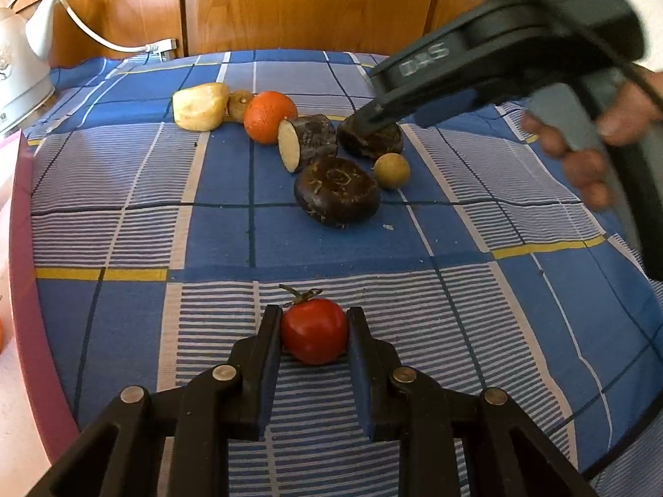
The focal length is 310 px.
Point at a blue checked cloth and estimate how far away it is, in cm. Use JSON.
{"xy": [167, 233], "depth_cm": 14.7}
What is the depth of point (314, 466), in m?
0.083
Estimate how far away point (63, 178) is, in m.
0.165
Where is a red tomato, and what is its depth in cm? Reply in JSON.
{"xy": [313, 325], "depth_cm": 10.5}
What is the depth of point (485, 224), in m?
0.181
